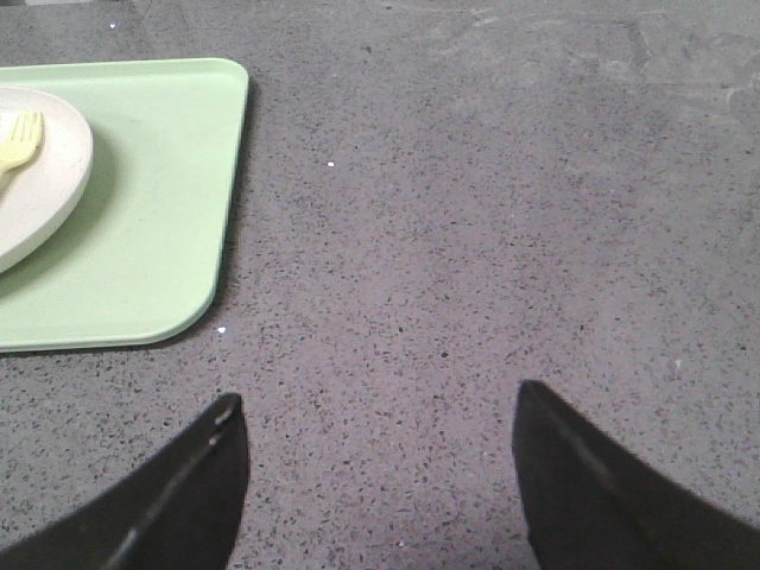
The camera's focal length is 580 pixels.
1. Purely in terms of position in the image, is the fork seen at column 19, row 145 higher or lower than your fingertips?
higher
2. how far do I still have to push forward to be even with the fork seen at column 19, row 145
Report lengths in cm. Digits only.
31.0
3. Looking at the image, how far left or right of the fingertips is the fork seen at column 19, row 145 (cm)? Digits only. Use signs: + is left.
+25.1
